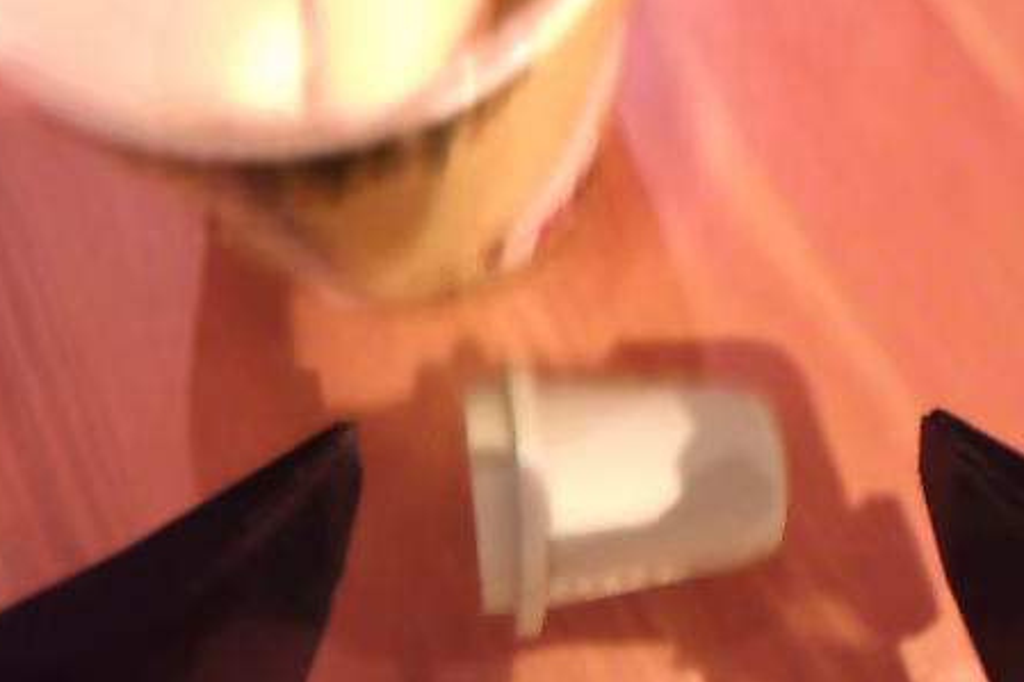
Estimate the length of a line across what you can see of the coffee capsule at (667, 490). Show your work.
Actual size ≈ 4.5 cm
Opposite edges: (473, 509), (787, 479)
Size in the image = √((787 - 473)² + (509 - 479)²) = 315 px
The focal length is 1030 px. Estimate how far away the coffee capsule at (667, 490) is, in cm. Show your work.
Depth = focal length · actual size / size in the image = 1030 · 4.5 / 315 = 14.7 cm
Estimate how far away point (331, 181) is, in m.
0.111
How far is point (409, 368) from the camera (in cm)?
17.5
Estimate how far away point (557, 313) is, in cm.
17.8
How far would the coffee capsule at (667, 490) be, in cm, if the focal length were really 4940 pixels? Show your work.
Depth = focal length · actual size / size in the image = 4940 · 4.5 / 315 = 70.6 cm
